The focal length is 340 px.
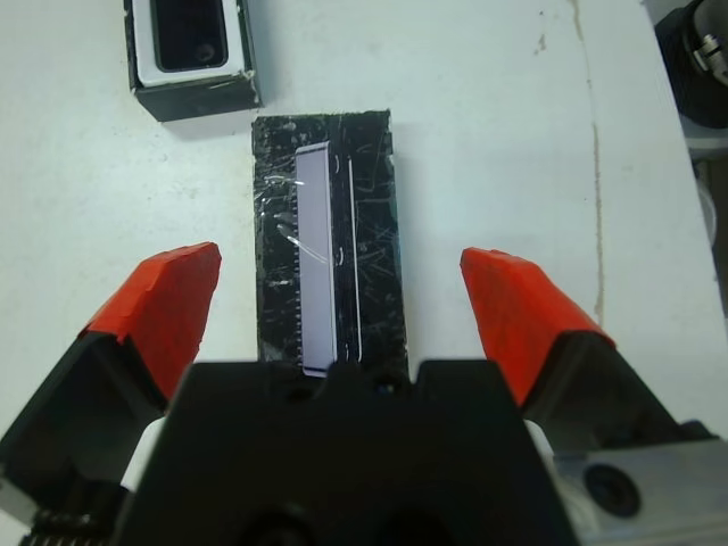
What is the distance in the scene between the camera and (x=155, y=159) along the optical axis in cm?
15.7

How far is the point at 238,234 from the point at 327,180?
0.164ft

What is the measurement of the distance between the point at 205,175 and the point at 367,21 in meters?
0.106

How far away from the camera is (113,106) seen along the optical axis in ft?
0.524

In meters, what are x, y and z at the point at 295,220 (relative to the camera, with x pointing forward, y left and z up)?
(0.129, 0.018, 0.025)

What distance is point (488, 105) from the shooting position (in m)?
0.155

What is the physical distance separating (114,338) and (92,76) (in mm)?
160

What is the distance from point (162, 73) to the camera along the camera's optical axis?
0.447 feet

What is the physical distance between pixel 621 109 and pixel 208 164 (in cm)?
19.0

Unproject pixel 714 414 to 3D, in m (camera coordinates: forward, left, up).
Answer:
(0.139, -0.159, -0.055)

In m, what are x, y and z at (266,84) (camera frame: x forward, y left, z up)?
(0.158, 0.035, 0.093)

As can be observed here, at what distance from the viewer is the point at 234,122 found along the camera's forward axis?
158 millimetres

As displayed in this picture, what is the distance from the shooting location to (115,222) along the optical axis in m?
0.155

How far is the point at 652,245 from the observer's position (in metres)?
0.147

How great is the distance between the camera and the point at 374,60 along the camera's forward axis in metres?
0.158

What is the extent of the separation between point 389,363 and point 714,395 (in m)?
0.144

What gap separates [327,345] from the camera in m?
0.124

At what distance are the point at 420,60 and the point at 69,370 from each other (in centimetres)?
17.6
